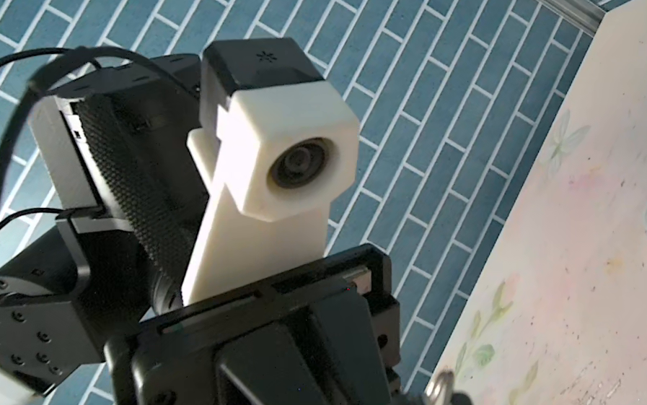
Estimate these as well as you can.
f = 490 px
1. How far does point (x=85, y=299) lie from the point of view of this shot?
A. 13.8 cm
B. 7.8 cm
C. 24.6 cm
C
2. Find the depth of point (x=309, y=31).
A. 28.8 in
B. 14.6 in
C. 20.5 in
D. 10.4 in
A
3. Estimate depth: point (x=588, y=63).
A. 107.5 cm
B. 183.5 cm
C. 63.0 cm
C
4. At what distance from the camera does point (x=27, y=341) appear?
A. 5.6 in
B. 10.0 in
B
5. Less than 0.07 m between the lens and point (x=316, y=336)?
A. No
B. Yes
A
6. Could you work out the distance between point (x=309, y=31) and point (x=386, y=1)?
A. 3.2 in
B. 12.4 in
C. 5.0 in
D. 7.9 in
C
